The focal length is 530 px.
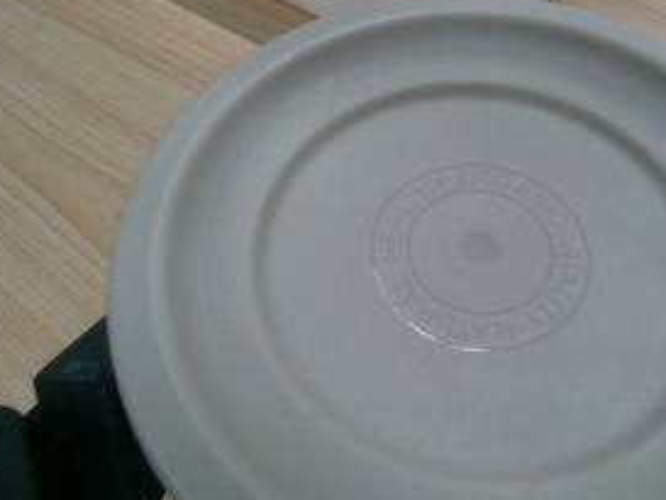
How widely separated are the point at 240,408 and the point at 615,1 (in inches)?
9.81

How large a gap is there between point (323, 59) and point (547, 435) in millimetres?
65

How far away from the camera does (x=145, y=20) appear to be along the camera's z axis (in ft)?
0.81

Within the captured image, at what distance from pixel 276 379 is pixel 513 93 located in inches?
2.33

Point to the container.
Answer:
[496,428]

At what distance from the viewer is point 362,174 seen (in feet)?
0.27

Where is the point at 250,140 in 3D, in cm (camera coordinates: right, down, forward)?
(-1.2, -1.7, 8.3)

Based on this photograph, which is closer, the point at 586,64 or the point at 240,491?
the point at 240,491

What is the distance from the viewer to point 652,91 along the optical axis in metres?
0.08

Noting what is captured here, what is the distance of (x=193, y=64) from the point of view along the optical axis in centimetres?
22.8

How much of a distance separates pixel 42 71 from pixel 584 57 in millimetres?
223

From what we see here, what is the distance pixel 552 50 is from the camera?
0.279 ft

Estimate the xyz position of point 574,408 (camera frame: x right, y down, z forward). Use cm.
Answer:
(3.0, 2.0, 6.3)

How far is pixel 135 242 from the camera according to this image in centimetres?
7.3

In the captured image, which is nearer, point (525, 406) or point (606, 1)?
point (525, 406)

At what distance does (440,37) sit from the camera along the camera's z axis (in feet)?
0.29

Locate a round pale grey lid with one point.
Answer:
(484, 257)

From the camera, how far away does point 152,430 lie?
61 millimetres
